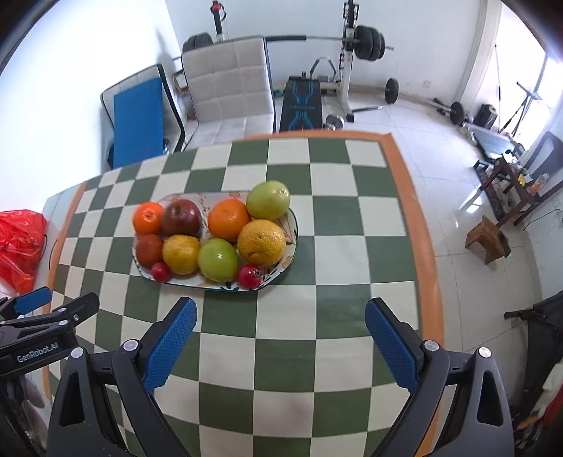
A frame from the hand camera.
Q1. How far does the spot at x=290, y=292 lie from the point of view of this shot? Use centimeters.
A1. It's roughly 29.1 centimeters from the lens.

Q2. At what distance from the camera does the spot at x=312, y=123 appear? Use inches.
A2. 51.2 inches.

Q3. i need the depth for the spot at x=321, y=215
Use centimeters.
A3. Somewhere near 33.8 centimeters.

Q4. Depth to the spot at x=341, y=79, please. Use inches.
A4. Looks like 58.5 inches.

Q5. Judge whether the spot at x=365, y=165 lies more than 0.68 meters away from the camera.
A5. Nope.

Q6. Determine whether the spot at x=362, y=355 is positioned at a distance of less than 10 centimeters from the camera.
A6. Nope.

